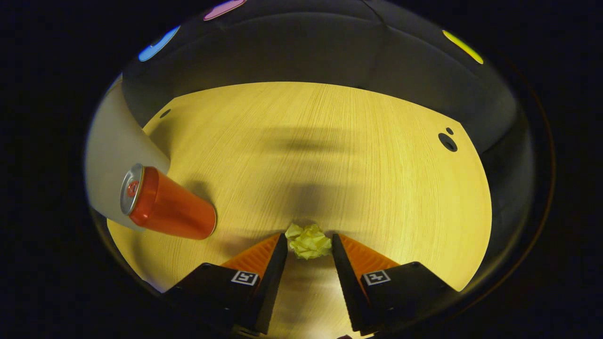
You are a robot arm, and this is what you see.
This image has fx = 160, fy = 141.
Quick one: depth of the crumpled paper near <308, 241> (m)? About 0.13 m from the camera.
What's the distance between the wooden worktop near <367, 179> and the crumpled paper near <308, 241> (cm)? They're about 11 cm apart.
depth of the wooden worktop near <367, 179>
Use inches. 7 in or so.
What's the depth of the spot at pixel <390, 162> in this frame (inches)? Depth: 8 in.
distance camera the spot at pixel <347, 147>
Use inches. It's about 8 in away.
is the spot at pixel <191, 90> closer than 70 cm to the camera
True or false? True
